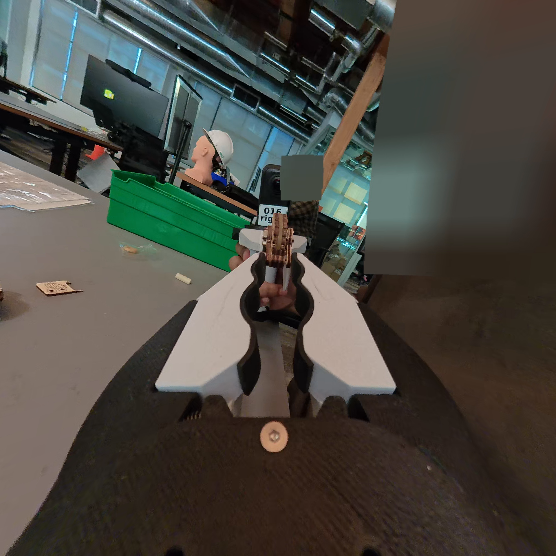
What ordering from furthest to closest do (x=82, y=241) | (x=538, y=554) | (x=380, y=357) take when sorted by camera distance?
(x=82, y=241), (x=538, y=554), (x=380, y=357)

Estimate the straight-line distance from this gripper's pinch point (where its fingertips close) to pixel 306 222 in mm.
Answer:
1253

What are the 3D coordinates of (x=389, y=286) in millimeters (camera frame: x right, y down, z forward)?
(143, 11, 301)

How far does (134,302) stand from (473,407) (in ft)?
1.117

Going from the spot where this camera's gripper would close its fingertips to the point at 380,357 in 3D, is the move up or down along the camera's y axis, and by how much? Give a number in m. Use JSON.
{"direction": "down", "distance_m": 0.039}

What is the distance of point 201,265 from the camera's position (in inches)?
19.39

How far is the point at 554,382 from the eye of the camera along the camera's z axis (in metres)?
0.134

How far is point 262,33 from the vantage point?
3581mm

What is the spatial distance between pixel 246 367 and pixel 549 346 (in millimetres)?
192

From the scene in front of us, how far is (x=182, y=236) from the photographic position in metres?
0.489

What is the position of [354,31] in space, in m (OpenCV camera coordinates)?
(0.805, -2.586, 2.452)

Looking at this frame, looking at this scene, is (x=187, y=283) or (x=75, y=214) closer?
(x=187, y=283)

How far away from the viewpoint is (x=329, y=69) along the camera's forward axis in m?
3.270

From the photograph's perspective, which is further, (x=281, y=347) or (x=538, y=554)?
(x=281, y=347)

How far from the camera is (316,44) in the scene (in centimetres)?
332.0

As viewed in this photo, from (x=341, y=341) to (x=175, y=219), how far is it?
477 millimetres

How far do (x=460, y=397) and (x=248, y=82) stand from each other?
19.308 ft

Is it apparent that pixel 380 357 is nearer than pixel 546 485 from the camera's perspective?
Yes

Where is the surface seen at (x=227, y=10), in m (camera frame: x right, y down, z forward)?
(-0.757, -4.008, 3.496)

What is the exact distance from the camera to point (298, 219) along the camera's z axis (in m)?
1.345

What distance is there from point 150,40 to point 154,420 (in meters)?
7.525

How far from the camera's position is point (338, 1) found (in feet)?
6.429

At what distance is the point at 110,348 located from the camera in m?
0.213

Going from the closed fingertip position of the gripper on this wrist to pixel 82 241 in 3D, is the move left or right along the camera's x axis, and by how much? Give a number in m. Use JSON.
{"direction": "left", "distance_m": 0.301}

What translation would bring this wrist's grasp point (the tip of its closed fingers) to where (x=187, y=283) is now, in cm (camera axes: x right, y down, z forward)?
(-15.0, 2.4, 23.6)

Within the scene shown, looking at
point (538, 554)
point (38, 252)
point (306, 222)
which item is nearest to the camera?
point (538, 554)

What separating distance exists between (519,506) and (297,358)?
0.155 m
